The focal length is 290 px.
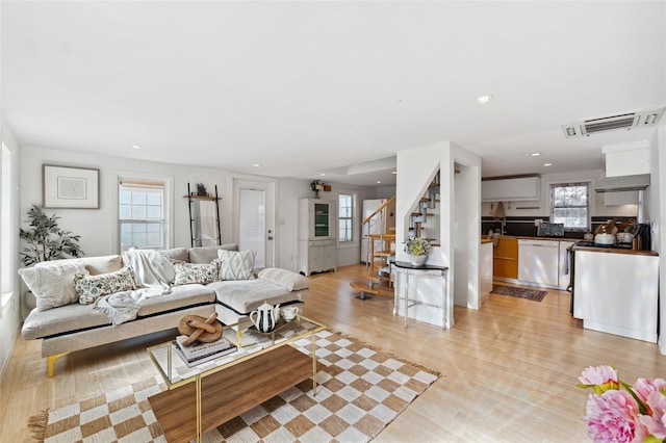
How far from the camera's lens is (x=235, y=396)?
72.3 inches

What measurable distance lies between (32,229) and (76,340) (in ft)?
6.54

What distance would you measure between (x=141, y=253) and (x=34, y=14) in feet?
9.36

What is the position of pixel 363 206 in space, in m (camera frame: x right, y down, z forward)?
(0.83, -0.41, 7.88)

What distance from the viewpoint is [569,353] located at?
281 cm

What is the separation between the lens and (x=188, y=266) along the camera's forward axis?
3.77 meters

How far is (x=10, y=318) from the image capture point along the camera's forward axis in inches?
116

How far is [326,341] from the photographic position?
3.02m

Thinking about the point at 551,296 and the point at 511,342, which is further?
the point at 551,296

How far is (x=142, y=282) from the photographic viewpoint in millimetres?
3404

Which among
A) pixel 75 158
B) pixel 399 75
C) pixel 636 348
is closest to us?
pixel 399 75

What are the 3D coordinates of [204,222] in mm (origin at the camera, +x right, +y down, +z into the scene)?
(-2224, 9, 5074)

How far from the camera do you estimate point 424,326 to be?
3541 mm

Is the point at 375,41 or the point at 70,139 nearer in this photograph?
the point at 375,41

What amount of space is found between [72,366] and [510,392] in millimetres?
3614

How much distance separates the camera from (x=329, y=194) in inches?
292

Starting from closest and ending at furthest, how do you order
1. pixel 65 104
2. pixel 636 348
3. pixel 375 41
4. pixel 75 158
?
pixel 375 41, pixel 65 104, pixel 636 348, pixel 75 158

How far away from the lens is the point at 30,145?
11.6 feet

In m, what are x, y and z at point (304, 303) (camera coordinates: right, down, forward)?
(-0.40, 1.14, 4.10)

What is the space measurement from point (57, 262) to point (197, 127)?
2.08m

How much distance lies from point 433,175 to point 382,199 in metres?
4.47

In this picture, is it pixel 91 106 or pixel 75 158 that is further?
pixel 75 158

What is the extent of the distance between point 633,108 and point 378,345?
2.98 m
